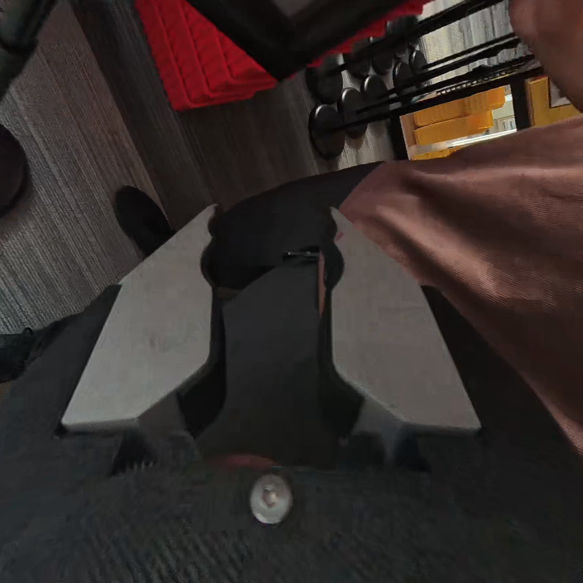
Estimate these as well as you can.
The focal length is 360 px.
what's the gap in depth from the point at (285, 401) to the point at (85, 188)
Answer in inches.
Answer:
22.9 inches, approximately.
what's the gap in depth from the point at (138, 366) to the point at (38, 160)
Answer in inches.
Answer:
27.7 inches, approximately.
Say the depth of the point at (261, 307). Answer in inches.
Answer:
It's about 14.1 inches away.
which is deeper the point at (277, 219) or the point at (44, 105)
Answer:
I think the point at (44, 105).
